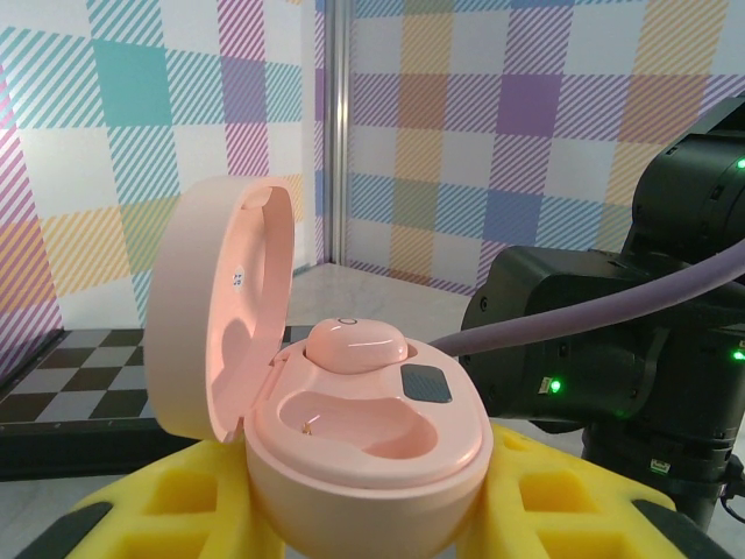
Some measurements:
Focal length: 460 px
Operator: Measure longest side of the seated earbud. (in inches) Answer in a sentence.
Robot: It's about 0.8in long.
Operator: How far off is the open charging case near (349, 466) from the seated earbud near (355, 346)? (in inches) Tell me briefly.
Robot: About 1.3in, straight-line.
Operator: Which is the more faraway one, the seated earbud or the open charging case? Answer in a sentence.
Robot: That's the seated earbud.
